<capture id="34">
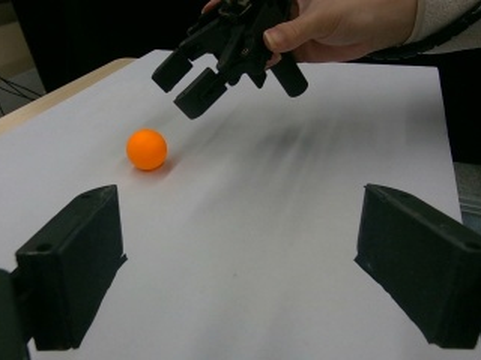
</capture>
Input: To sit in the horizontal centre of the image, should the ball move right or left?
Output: Right
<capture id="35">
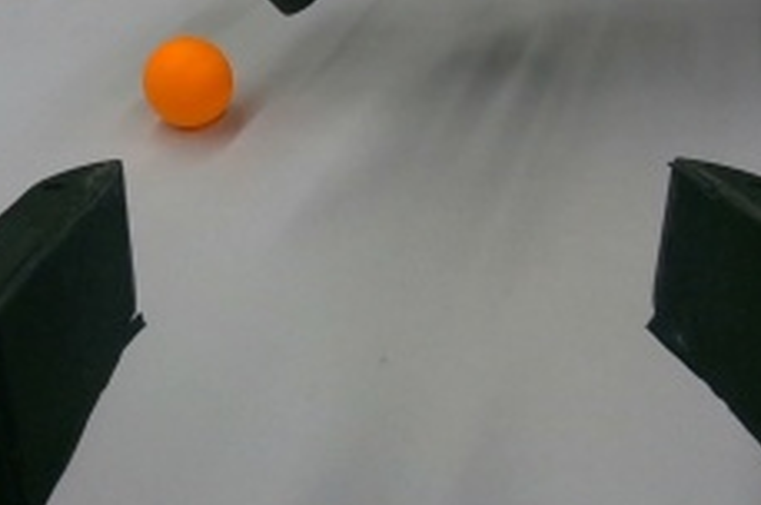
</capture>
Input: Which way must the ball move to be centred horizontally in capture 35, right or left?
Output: Right
